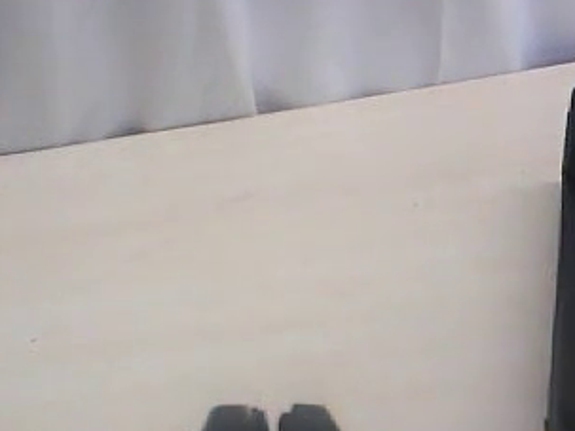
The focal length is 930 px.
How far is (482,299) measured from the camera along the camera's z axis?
0.438 meters

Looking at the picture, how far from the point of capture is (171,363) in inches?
16.64

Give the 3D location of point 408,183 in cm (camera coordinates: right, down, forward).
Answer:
(6.9, -1.8, 53.2)

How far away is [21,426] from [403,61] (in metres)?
0.350

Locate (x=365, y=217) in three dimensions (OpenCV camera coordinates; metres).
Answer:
(0.042, 0.001, 0.507)

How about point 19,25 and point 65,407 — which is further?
point 19,25

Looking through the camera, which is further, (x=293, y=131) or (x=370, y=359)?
(x=293, y=131)

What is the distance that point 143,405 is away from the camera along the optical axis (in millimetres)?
401

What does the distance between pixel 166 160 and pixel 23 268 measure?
0.125m

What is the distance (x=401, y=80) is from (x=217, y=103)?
123 millimetres

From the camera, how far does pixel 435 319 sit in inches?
16.88

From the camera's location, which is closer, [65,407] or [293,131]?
[65,407]

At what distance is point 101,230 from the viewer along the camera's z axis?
52.7 centimetres

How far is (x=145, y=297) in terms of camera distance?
1.538 ft

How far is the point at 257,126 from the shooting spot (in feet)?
2.013

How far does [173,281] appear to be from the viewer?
0.477m

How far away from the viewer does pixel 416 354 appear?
0.411 metres

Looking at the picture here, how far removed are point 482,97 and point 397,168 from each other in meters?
0.102

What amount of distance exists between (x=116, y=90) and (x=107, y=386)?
9.81 inches

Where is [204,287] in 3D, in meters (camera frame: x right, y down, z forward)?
(-0.042, 0.036, 0.469)

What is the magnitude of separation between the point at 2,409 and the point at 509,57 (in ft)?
1.306
